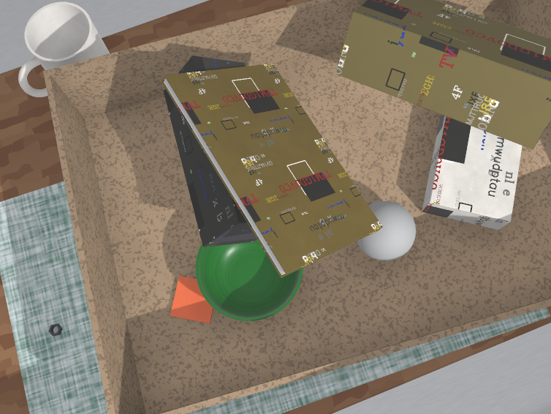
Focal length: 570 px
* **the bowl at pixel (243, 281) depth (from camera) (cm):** 69
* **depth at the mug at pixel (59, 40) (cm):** 75
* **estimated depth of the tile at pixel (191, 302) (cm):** 68
